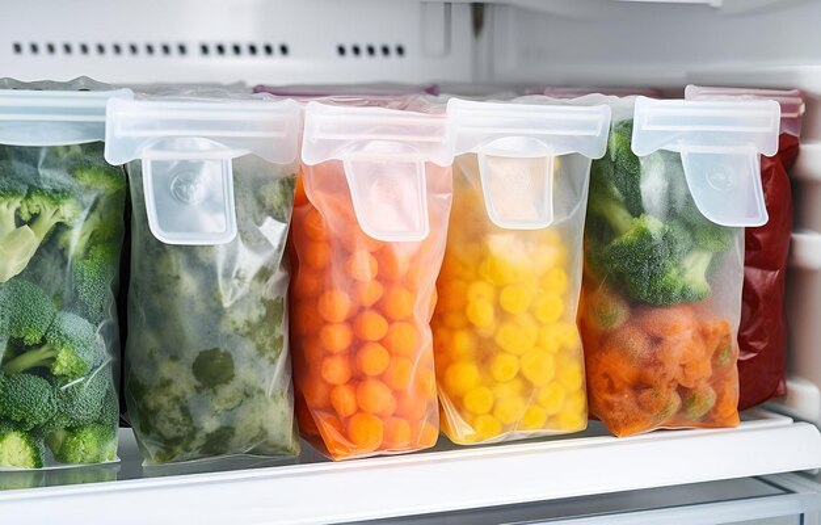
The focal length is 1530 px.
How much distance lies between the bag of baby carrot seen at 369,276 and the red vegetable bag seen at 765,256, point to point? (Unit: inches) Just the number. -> 11.4
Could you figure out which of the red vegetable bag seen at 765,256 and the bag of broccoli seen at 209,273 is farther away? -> red vegetable bag
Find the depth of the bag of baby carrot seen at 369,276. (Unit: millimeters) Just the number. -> 936
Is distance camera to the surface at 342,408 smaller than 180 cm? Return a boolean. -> true
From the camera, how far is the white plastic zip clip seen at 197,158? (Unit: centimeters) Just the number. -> 90.1
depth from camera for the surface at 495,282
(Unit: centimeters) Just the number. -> 97.1
